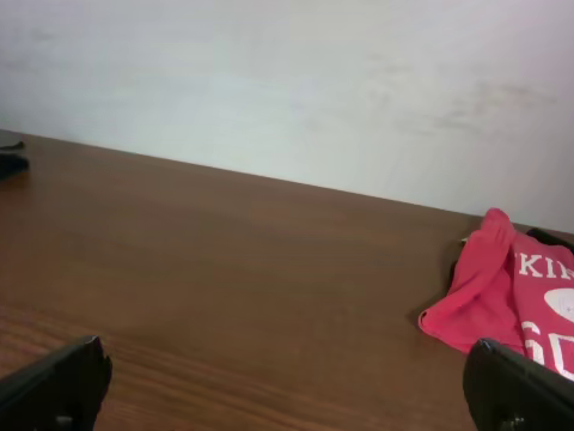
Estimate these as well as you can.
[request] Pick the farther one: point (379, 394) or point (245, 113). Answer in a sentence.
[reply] Comparing point (245, 113) and point (379, 394), the more distant object is point (245, 113).
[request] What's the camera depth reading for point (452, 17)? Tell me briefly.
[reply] Measured from the camera, point (452, 17) is 19.6 inches away.
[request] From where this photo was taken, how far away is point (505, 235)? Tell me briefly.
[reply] The image puts point (505, 235) at a depth of 17.9 inches.
